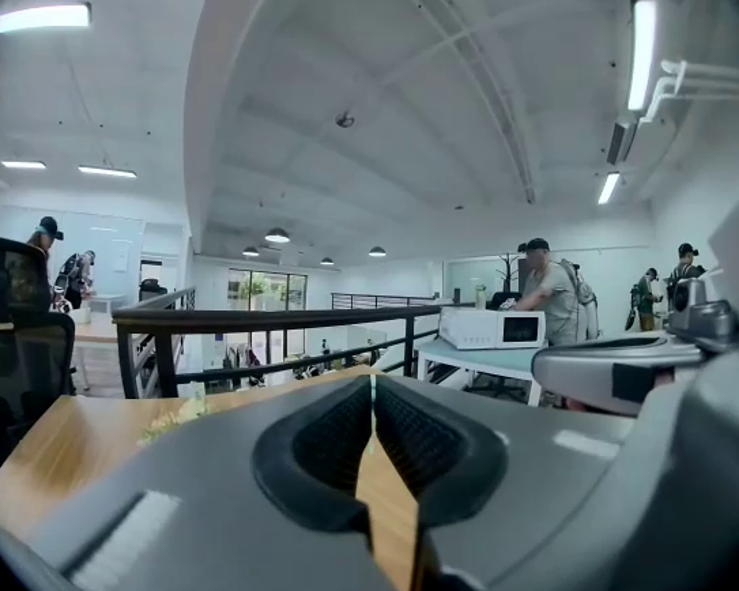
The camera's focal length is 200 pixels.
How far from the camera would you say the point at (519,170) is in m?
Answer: 2.94
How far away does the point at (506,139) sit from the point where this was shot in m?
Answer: 2.24
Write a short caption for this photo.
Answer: A gripper's-eye view of a bright upper-floor workspace where several people in caps are busy at tables.
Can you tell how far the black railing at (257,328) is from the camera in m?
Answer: 0.77
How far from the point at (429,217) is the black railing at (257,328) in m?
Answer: 6.14
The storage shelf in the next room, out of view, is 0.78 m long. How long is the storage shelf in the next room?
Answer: 0.78 m
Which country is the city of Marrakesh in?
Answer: Marrakesh is in Morocco.
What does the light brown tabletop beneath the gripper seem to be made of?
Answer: Wood or a wood-look laminate
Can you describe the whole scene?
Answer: A gripper with dark, textured fingers is in the foreground above a wooden surface, in a bright room with a high white ceiling. Beyond a railing is an open area with hanging lamps and tall windows. People wearing caps stand on the left and right sides, and one of them is beside a table with a white microwave on it.
